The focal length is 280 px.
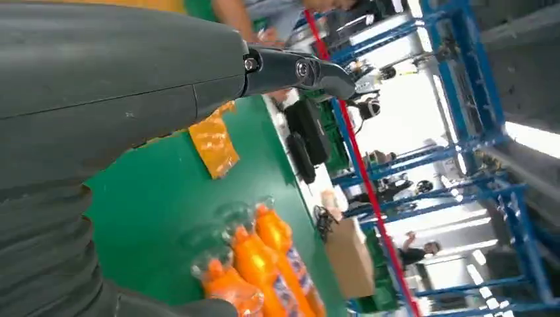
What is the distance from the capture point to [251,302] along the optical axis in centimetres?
35.4
